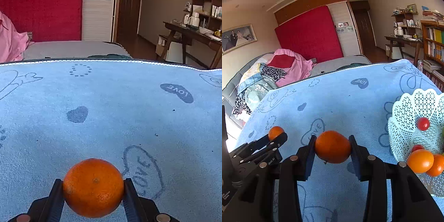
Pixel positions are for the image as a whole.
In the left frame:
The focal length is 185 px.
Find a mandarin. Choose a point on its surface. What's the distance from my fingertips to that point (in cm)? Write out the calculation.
Where the fingertips would meet: pixel (93, 184), depth ≈ 13.1 cm
Mandarin: pixel (93, 187), depth ≈ 10.4 cm
Ahead = object depth - fingertip depth = 10.4 - 13.1 = -2.7 cm
Right of the fingertips ≈ 0.1 cm
Down from the fingertips ≈ -0.5 cm
Straight-line distance = sqrt(ahead^2 + right^2 + down^2) = sqrt((-2.7)^2 + 0.1^2 + (-0.5)^2) = 2.7 cm
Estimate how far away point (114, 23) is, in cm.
286.9
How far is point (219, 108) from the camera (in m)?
0.303
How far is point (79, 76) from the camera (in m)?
0.361
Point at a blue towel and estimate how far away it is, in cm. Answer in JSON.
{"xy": [65, 106], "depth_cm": 27.5}
